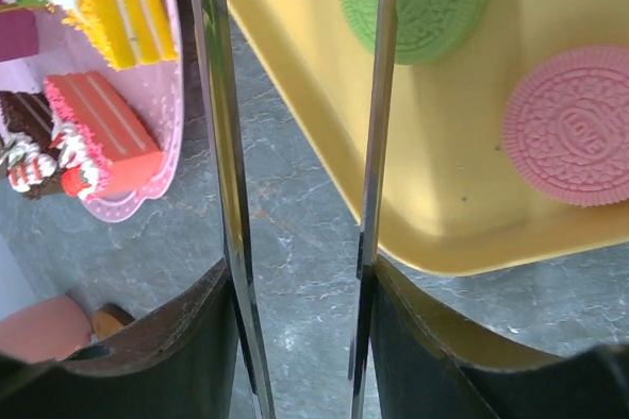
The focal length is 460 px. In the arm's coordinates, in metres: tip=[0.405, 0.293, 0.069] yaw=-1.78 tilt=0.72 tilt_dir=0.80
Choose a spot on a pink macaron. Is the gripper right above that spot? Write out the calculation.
Pink macaron: pixel (598, 106)
Spot straight below the gripper: (368, 211)
Error right in the image ≈ 0.064 m
Error up in the image ≈ 0.053 m
Image right, in the arm's axes = (cos(yaw), sin(yaw)) = (cos(-1.78), sin(-1.78)) = (-0.208, -0.978)
Image up, in the arm's axes = (-sin(yaw), cos(yaw)) = (0.978, -0.208)
Move = error right * image right + error up * image up = 0.064 * (-0.208, -0.978) + 0.053 * (0.978, -0.208) = (0.039, -0.074) m
Target = tip + move = (0.405, 0.293) + (0.039, -0.074) = (0.444, 0.219) m
Distance to move = sqrt(0.039^2 + (-0.074)^2) = 0.084 m
Lined up (within 0.02 m)? 0.084 >= 0.02, so no
